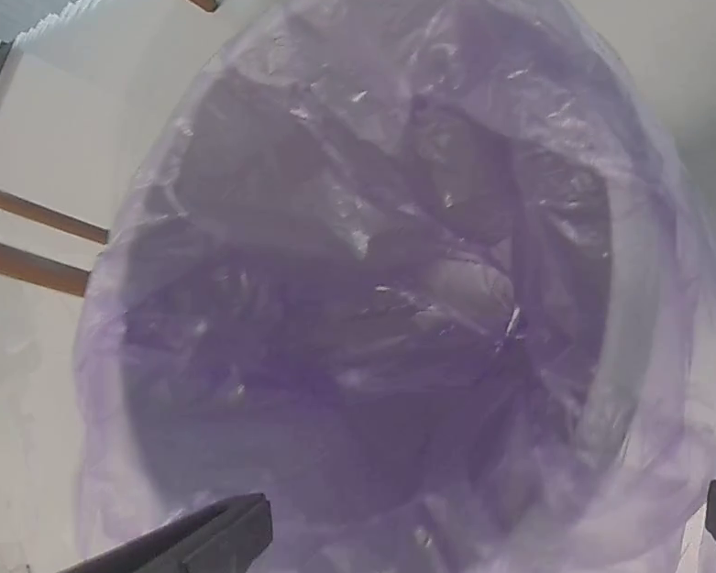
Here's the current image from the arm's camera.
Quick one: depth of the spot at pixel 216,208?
22.3 cm
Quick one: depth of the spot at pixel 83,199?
95.7 cm
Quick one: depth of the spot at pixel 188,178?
21.6 cm
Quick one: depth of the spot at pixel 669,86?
29.2 cm
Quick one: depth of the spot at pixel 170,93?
78.3 cm
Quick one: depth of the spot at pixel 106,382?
19.7 cm
